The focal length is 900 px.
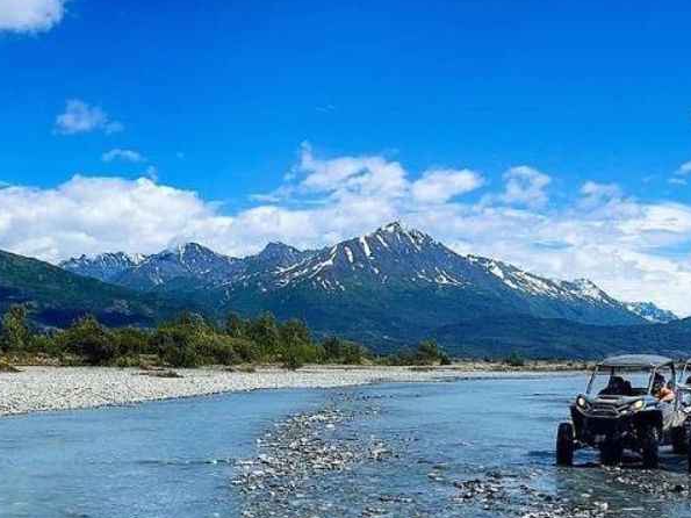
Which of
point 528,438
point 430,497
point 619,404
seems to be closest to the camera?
point 430,497

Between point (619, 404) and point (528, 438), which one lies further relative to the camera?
point (528, 438)

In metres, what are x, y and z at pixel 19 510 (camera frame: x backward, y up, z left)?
(-23.10, -6.42, 8.33)

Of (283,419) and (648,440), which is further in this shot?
(283,419)

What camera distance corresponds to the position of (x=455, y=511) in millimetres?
22859

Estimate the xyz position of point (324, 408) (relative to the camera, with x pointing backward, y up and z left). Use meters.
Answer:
(-66.02, -10.90, 1.53)

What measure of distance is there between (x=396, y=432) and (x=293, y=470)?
16.7 meters

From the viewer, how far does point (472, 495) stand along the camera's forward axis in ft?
82.9

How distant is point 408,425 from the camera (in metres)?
51.1

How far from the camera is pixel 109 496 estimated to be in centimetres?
2531

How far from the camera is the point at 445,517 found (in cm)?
2203

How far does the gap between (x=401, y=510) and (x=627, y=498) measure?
21.4 ft

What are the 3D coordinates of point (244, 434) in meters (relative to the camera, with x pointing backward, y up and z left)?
(-44.30, -8.62, 4.95)

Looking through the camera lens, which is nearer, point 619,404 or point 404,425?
point 619,404

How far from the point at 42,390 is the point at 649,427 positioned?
56.6 meters

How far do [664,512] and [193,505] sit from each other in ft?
39.6

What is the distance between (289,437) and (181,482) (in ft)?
49.4

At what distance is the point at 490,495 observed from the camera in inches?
996

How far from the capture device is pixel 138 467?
31.7m

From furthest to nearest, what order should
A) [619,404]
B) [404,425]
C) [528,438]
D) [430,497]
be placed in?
[404,425], [528,438], [619,404], [430,497]

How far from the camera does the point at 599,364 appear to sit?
3304cm

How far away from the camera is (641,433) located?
3068 cm

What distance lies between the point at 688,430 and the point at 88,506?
22.8 meters
